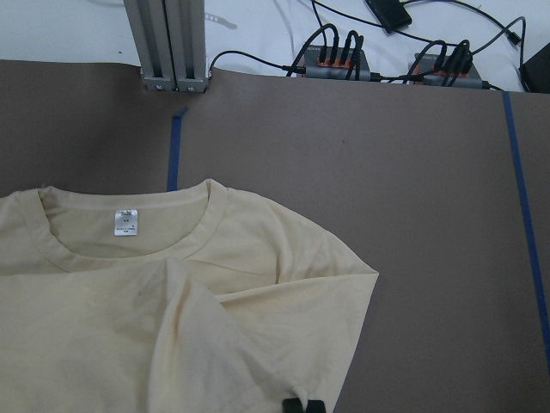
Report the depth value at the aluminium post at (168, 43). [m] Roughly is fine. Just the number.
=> 0.36
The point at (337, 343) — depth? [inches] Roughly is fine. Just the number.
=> 15
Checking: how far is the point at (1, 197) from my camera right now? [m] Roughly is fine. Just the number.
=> 0.38
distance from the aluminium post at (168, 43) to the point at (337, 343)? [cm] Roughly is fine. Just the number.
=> 32
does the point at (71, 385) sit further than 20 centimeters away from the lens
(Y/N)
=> Y
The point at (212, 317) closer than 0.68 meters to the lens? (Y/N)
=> Y
